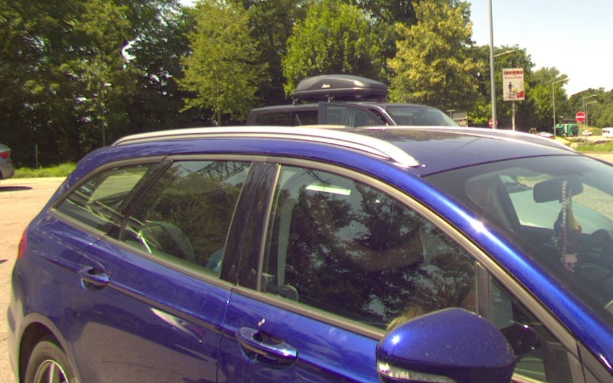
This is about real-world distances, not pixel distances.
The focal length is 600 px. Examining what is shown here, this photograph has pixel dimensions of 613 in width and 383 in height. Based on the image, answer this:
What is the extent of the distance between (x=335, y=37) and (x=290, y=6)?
67.5 feet

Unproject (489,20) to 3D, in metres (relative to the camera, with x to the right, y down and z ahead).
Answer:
(8.26, -7.48, 25.54)

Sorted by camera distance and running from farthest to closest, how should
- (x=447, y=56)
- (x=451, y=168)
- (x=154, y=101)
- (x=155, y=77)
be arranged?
(x=155, y=77)
(x=154, y=101)
(x=447, y=56)
(x=451, y=168)

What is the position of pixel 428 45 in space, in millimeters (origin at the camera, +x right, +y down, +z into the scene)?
(4872, -5631, 22925)

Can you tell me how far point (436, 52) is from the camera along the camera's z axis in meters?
23.2

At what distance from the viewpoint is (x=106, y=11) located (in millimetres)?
31078

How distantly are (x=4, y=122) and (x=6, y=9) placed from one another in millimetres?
5066

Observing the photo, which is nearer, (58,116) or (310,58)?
(58,116)

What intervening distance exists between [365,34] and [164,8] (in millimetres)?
16005

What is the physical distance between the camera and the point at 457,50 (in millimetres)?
23259

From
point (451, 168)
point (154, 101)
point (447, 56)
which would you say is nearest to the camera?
point (451, 168)

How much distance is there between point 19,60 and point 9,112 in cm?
273

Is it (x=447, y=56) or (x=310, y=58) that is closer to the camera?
(x=447, y=56)

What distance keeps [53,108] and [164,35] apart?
12925 mm

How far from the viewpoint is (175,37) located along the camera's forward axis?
40338mm

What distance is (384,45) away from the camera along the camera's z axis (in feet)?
220

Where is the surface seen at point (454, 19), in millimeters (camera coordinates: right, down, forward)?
(6013, -6812, 23235)

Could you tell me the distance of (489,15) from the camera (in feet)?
83.8

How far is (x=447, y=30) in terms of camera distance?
22979 millimetres

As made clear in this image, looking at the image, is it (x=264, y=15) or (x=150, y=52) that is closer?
(x=150, y=52)

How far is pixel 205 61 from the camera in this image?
31556 mm

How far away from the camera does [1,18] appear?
26.8m

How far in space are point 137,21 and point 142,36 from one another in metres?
4.58
